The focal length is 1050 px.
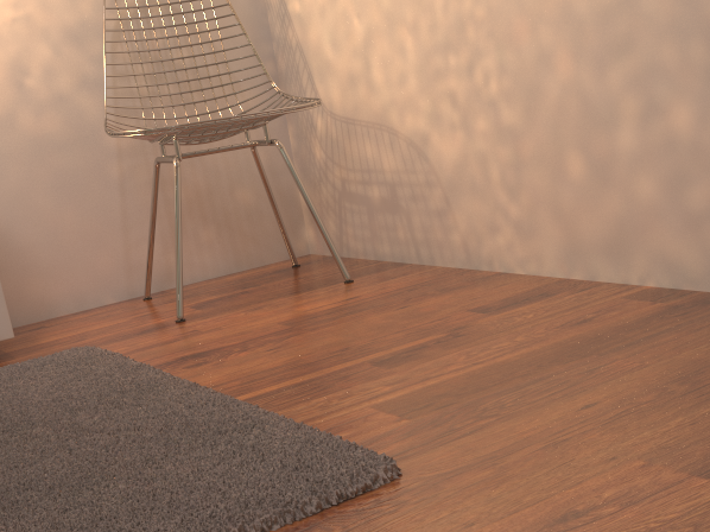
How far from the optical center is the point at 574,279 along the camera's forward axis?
231 cm

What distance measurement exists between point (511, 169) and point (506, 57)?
9.8 inches

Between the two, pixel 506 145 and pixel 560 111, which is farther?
pixel 506 145

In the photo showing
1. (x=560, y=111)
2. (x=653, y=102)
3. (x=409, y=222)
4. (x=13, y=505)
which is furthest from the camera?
(x=409, y=222)

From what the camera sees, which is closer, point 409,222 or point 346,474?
point 346,474

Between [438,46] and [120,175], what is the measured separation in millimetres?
1025

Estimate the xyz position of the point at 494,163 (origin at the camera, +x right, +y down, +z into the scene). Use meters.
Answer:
(0.33, -0.24, 2.47)

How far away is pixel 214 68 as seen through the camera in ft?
10.4

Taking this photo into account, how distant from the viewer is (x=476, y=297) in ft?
7.54

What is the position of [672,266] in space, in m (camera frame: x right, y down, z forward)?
(0.63, 0.00, 2.06)

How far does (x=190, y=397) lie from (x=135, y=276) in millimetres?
1351

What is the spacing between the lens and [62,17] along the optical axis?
2932 mm

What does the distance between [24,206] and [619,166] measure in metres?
1.63

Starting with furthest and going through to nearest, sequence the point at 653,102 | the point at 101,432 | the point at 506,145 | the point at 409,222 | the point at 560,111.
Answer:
1. the point at 409,222
2. the point at 506,145
3. the point at 560,111
4. the point at 653,102
5. the point at 101,432

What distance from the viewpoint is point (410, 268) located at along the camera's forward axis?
9.16 ft

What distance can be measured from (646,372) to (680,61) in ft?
2.22

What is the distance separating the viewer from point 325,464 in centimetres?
134

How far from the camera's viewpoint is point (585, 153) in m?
2.21

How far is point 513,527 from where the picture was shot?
1103 millimetres

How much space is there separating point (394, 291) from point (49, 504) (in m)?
1.28

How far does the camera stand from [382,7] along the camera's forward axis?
2721 mm

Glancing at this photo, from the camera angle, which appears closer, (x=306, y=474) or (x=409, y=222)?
(x=306, y=474)

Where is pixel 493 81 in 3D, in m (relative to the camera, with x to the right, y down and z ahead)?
(0.32, -0.42, 2.41)
